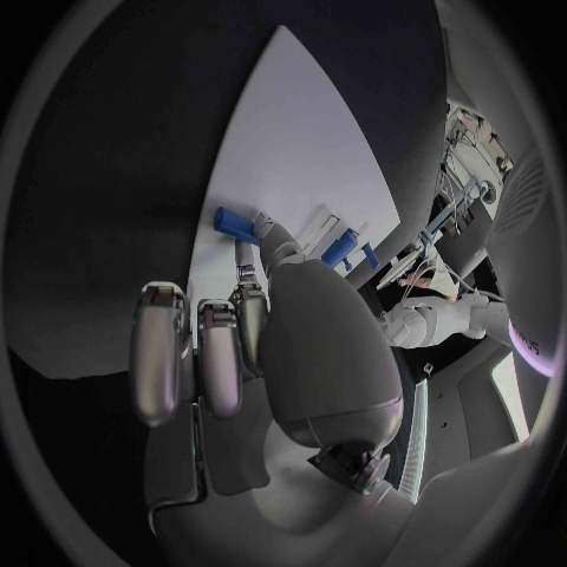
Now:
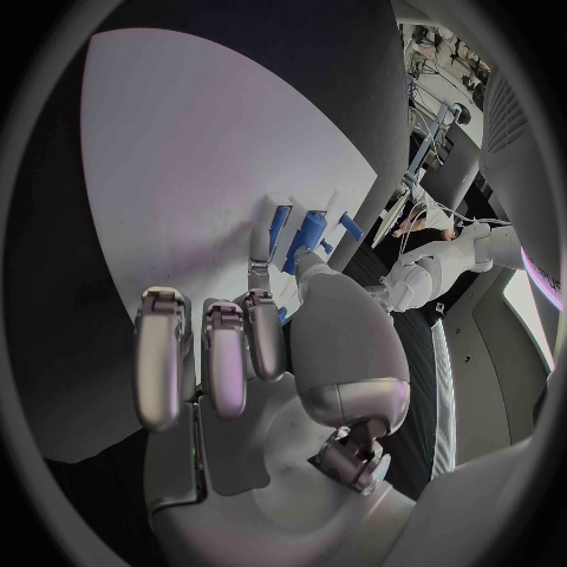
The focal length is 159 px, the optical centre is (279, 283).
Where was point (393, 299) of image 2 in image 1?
[390, 332]
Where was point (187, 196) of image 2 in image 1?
[282, 176]
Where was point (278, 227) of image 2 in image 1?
[324, 231]
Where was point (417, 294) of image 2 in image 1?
[411, 335]
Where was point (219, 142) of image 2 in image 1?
[315, 151]
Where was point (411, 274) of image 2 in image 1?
[409, 316]
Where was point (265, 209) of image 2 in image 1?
[320, 213]
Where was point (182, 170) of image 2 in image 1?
[288, 157]
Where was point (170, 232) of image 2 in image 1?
[259, 194]
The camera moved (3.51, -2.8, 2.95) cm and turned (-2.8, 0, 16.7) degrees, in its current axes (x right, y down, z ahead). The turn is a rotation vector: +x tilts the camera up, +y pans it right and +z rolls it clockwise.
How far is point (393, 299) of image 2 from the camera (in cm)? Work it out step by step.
Match in image 1: (390, 332)
Lens distortion: too large to triangulate
Estimated depth ≈ 33.3 cm
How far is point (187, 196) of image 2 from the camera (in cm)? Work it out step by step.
Match in image 1: (282, 176)
Lens distortion: too large to triangulate
Estimated depth ≈ 7.7 cm
